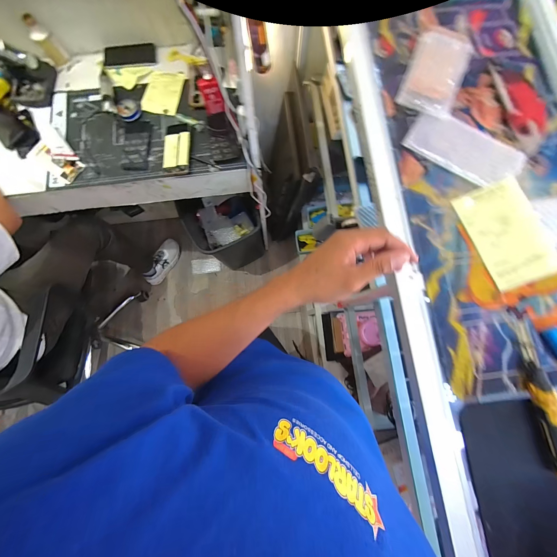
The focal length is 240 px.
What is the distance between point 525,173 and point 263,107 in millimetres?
979

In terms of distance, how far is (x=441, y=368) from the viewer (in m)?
0.340

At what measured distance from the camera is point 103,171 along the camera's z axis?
0.699m

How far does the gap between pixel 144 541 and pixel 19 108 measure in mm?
1139

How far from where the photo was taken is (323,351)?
1.073 meters

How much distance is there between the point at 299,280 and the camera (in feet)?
0.936

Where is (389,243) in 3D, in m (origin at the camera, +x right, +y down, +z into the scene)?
(0.126, -0.040, 0.275)

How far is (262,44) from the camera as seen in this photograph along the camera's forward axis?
0.474 metres

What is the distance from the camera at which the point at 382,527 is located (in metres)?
0.158

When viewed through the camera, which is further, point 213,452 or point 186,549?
point 213,452

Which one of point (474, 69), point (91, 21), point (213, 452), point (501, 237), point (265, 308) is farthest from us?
point (91, 21)

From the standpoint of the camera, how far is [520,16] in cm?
42.7

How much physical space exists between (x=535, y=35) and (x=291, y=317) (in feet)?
4.050

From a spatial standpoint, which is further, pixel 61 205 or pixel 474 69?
pixel 61 205

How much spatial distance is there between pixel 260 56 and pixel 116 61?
1.940 ft

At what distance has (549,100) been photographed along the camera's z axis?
1.329 feet

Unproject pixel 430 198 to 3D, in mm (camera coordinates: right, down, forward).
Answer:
(237, -125, 377)

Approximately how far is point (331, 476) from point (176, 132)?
2.761ft

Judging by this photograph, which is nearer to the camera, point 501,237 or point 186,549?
point 186,549

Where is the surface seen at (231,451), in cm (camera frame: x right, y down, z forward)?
(-2.8, 10.1, 14.2)

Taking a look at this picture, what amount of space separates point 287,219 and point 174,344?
3.045ft

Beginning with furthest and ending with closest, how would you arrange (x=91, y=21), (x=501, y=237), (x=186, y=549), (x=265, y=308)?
(x=91, y=21), (x=501, y=237), (x=265, y=308), (x=186, y=549)

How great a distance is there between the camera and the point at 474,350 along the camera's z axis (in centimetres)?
34.1
